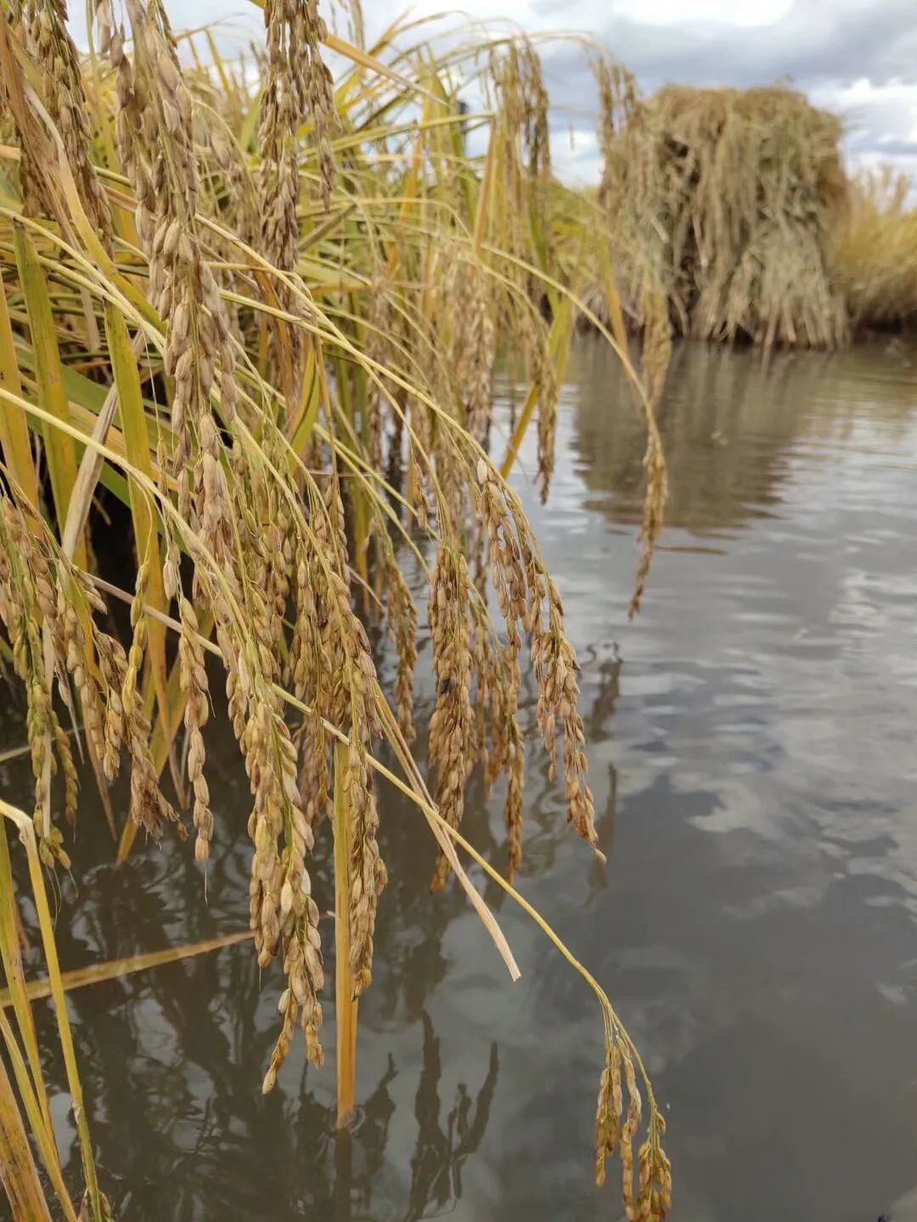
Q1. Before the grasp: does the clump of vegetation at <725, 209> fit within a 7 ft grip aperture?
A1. yep

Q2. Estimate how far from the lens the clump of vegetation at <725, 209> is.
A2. 14 ft

